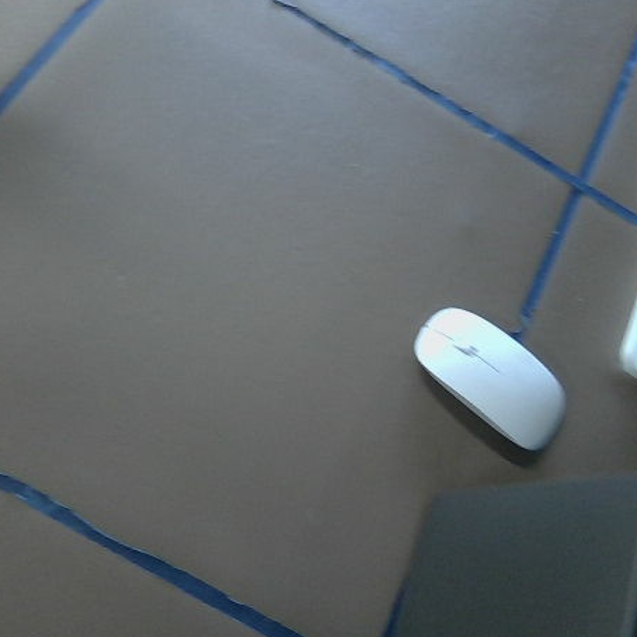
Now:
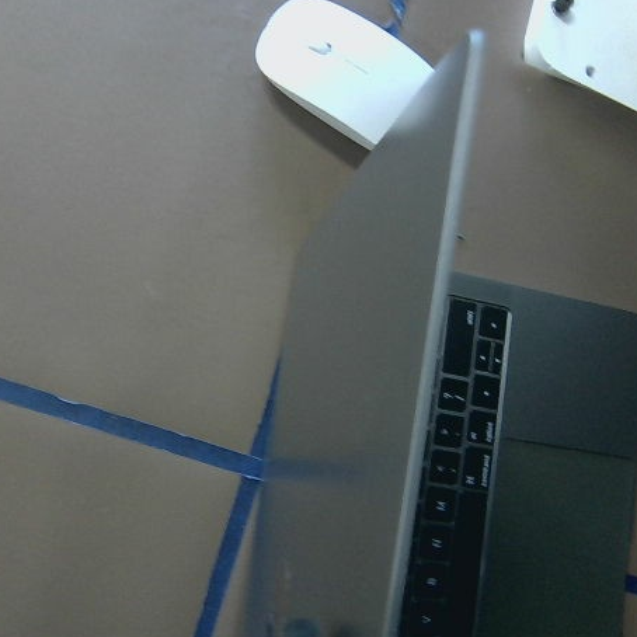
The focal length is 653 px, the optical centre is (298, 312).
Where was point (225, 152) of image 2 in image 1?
[380, 413]
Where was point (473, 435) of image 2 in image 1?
out of view
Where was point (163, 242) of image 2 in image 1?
[325, 479]
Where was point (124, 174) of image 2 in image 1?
[304, 422]
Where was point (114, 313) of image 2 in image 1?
[280, 533]
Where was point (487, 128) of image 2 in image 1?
[587, 419]
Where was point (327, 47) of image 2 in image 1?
[470, 348]
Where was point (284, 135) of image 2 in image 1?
[426, 405]
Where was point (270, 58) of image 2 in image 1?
[425, 352]
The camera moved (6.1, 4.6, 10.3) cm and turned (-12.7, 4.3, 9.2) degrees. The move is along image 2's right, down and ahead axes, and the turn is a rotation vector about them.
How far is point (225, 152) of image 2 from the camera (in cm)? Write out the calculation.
Match in image 1: (380, 413)
Lens distortion: small
With the camera's turn undone = (380, 413) rotated by (12.7, -4.3, -9.2) degrees = (333, 257)
Disparity in x = 333 − 225 = 108 px
Pixels from centre = 333 − 298 = 35 px
Depth = (focal length × move right − pixels from centre × move ahead) ÷ disparity = (653 × 6.1 − 35 × 10.3) ÷ 108 = (3983.3 − 360.5) ÷ 108 = 3622.8 ÷ 108 = 33.5 cm
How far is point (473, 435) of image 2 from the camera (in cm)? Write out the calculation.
Match in image 1: out of view, so can't triangulate
Depth by eye ≈ 33.9 cm
